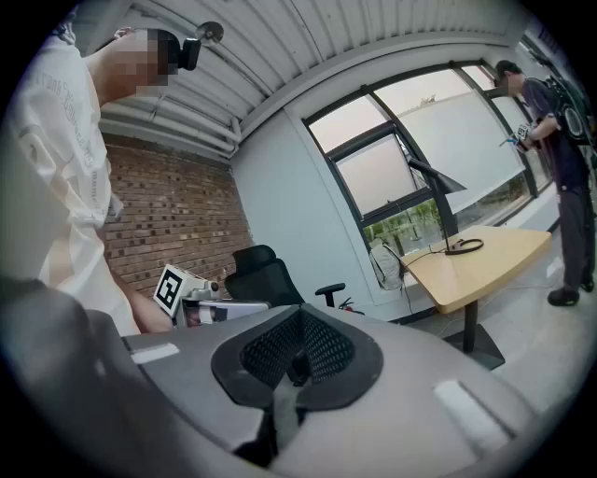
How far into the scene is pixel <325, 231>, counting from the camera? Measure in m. Somewhere near 1.32 m.
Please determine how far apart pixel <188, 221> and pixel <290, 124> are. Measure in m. roughly 1.49 m
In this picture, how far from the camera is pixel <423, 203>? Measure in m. Pixel <423, 203> sits about 1.17 m away.
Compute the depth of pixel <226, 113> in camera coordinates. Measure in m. It's 1.32 m away.
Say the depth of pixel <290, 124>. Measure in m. It's roughly 1.38 m from the lens.
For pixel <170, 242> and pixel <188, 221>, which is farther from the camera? Pixel <188, 221> is the more distant one.
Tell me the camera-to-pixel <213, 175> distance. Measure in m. I'd say 1.49 m.
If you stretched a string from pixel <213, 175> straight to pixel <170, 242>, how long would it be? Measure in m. 0.98 m or so.
